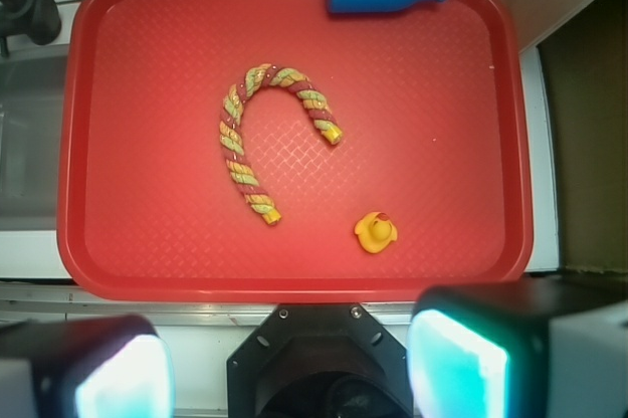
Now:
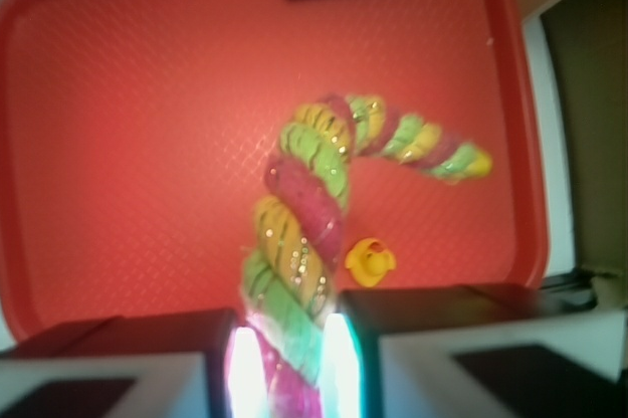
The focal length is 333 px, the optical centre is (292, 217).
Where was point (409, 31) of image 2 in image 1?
[424, 52]
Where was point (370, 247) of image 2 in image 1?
[376, 216]
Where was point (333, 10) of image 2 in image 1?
[364, 30]
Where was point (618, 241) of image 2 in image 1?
[597, 242]
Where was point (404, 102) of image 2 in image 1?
[415, 107]
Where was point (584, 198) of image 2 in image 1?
[568, 205]
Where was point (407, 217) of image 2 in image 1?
[410, 201]
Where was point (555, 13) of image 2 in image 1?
[550, 45]
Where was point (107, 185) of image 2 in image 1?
[165, 145]
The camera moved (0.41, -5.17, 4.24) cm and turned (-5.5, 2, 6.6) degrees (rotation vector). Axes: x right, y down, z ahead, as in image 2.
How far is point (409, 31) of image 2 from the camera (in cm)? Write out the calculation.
Match in image 1: (424, 52)
Lens distortion: too large to triangulate
Depth by eye ≈ 23.8 cm
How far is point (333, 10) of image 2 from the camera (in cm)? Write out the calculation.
Match in image 1: (364, 30)
Lens distortion: too large to triangulate
Depth by eye ≈ 23.3 cm
